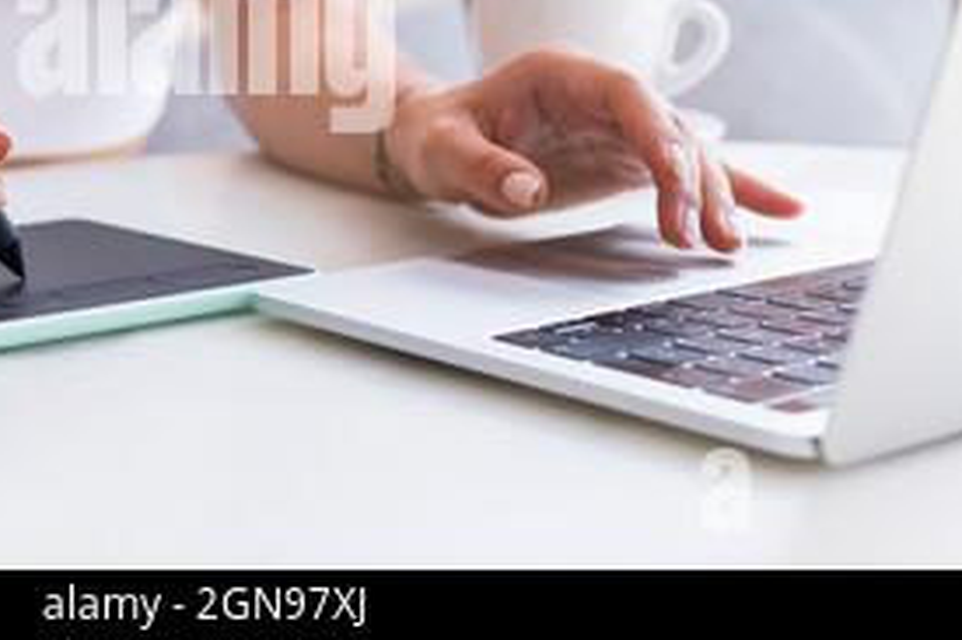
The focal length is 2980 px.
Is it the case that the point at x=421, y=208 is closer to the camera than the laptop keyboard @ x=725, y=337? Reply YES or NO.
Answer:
NO
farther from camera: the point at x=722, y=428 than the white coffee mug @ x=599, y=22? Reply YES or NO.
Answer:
NO
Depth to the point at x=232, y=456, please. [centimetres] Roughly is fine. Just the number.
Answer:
80
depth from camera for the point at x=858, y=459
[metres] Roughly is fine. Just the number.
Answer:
0.78
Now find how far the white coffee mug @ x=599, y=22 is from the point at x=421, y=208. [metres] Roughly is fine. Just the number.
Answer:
0.13
